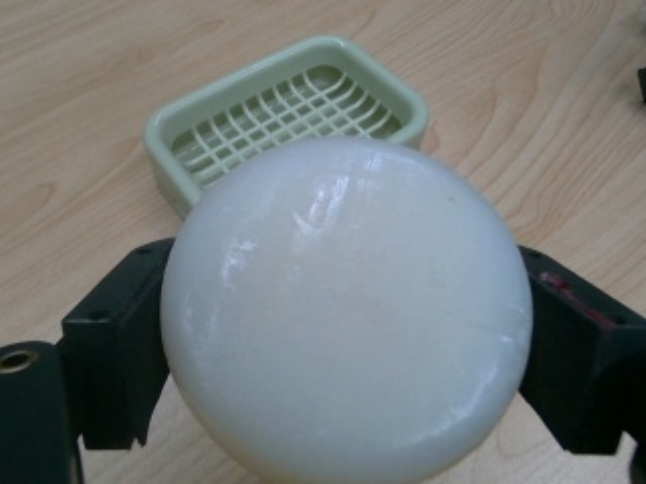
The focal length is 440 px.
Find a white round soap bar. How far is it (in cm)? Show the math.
Location: (346, 305)
Edge pixels: (162, 310), (529, 310)
Span in the image = 529 - 162 = 367 px
Actual span ≈ 6.2 cm
Distance from the camera = focal length × actual span / span in the image = 440 × 6.2 / 367 = 7.4 cm
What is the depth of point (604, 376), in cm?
6.7
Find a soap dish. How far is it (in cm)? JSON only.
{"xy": [315, 91], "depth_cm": 23.5}
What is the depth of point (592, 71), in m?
0.27
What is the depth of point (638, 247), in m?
0.21
